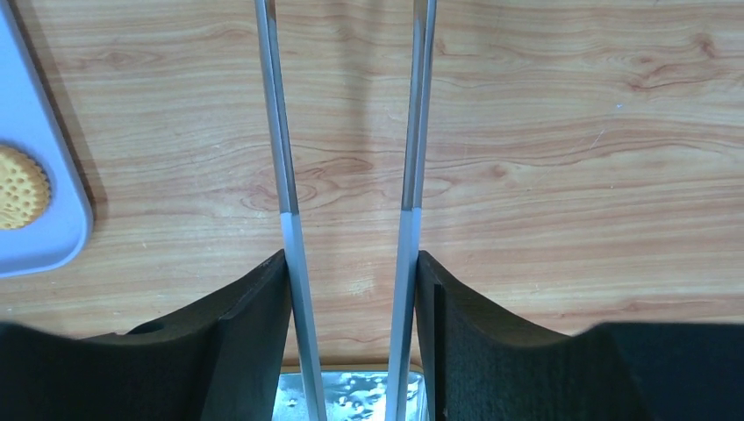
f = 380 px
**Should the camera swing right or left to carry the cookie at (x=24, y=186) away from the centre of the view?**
Right.

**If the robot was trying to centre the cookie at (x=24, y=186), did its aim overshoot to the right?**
Yes.

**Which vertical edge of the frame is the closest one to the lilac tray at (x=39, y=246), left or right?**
Left.

